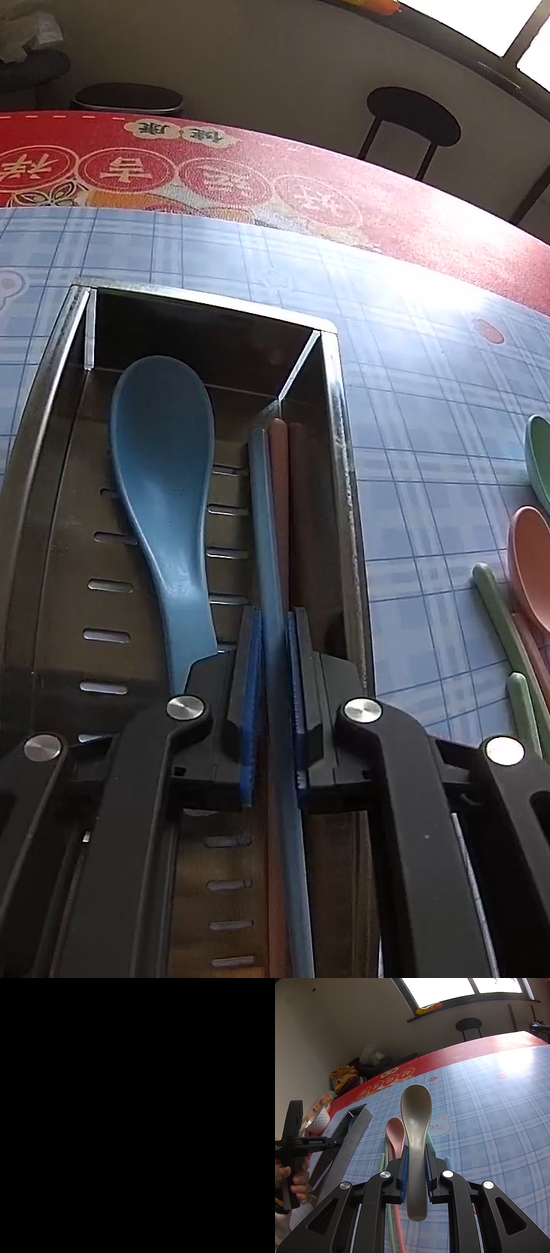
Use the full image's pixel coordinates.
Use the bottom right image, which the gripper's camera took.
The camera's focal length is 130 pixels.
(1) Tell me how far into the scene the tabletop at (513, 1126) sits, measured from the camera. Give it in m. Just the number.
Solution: 0.146
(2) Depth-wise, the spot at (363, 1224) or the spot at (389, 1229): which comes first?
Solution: spot at (363, 1224)
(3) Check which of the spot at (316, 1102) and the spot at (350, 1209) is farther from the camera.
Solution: spot at (316, 1102)
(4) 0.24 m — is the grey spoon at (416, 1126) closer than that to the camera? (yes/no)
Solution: Yes.
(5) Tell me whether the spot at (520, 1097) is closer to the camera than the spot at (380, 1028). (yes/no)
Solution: Yes.
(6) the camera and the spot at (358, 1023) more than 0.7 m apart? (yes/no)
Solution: Yes.
